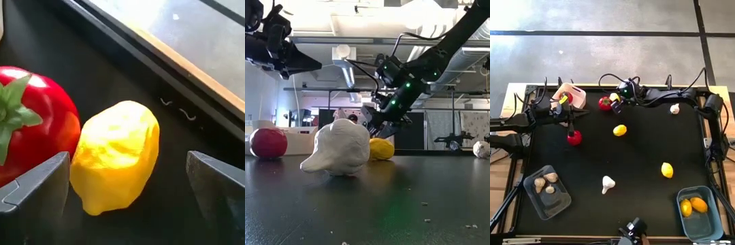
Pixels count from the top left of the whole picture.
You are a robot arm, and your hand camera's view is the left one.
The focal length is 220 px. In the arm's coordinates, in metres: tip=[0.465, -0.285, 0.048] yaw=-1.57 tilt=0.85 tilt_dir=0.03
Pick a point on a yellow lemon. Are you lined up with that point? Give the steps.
Yellow lemon: at (114, 153)
Spot straight below the gripper: (132, 164)
Gap right in the image ≈ -0.010 m
Gap up in the image ≈ 0.006 m
Image right, in the arm's axes = (cos(yaw), sin(yaw)) = (cos(-1.57), sin(-1.57)) = (0.001, -1.000)
Image up, in the arm's axes = (-sin(yaw), cos(yaw)) = (1.000, 0.001)
Move = gap right × image right + gap up × image up = -0.010 × (0.001, -1.000) + 0.006 × (1.000, 0.001) = (0.006, 0.010) m
New position = tip + move = (0.465, -0.285) + (0.006, 0.010) = (0.471, -0.275) m
Distance to move = √(0.006² + 0.010²) = 0.012 m
Lined up (within 0.02 m)? 0.012 < 0.02, so yes
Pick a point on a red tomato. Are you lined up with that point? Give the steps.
Red tomato: at (15, 133)
Spot straight below the gripper: (132, 164)
Gap right in the image ≈ -0.057 m
Gap up in the image ≈ 0.010 m
Image right, in the arm's axes = (cos(yaw), sin(yaw)) = (cos(-1.57), sin(-1.57)) = (0.001, -1.000)
Image up, in the arm's axes = (-sin(yaw), cos(yaw)) = (1.000, 0.001)
Move = gap right × image right + gap up × image up = -0.057 × (0.001, -1.000) + 0.010 × (1.000, 0.001) = (0.010, 0.057) m
New position = tip + move = (0.465, -0.285) + (0.010, 0.057) = (0.475, -0.228) m
Distance to move = √(0.010² + 0.057²) = 0.058 m
Lined up (within 0.02 m)? 0.058 ≥ 0.02, so no
